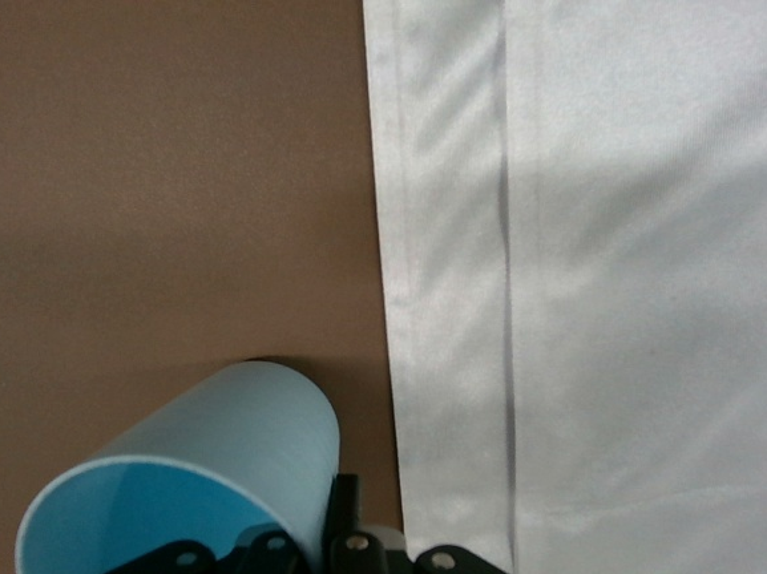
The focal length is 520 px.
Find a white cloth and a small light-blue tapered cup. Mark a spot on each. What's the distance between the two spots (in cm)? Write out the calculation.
White cloth: pixel (640, 452), depth ≈ 19.2 cm
Small light-blue tapered cup: pixel (241, 452), depth ≈ 11.8 cm
Difference across the image ≈ 13.3 cm
Depth difference = 19.2 − 11.8 = 7.4 cm
Distance = √(difference across the image² + depth difference²) = √(13.3² + 7.4²) = 15.2 cm
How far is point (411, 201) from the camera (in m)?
0.17
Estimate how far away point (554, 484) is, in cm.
19.7
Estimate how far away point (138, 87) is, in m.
0.17
